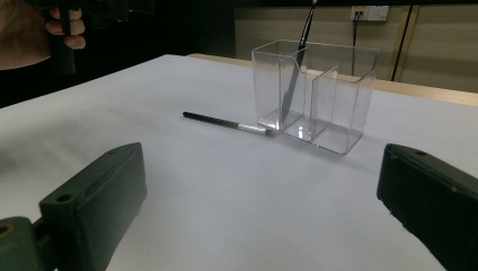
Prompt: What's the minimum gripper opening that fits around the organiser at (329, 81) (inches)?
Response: 5 in

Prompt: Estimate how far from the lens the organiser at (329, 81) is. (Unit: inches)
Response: 9 in

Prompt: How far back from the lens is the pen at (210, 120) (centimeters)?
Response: 35 cm

